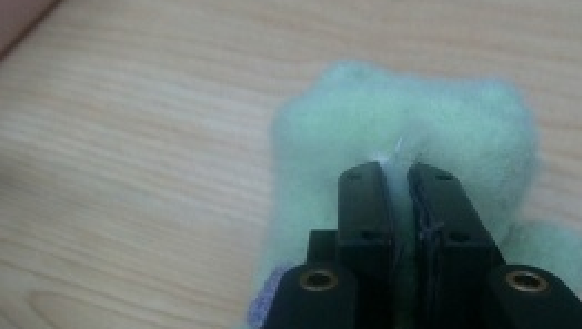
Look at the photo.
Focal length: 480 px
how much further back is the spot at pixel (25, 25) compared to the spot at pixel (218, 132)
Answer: Something like 6.4 cm.
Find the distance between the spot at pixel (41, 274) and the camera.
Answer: Estimated at 18.2 cm.
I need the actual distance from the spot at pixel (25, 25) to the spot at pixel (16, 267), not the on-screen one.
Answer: Somewhere around 14.0 cm.
